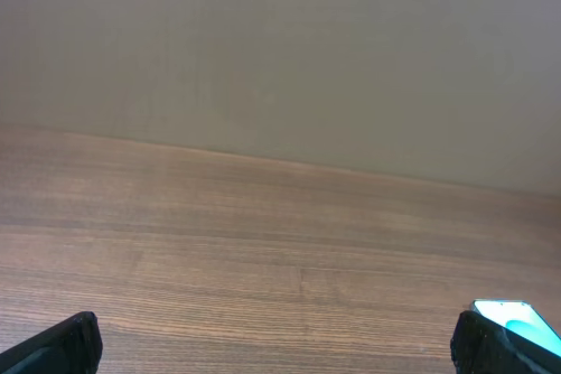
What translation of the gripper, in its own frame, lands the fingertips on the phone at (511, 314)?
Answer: 23.7 centimeters to the right / 19.3 centimeters down / 21.0 centimeters forward
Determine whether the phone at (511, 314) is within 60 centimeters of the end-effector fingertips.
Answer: Yep
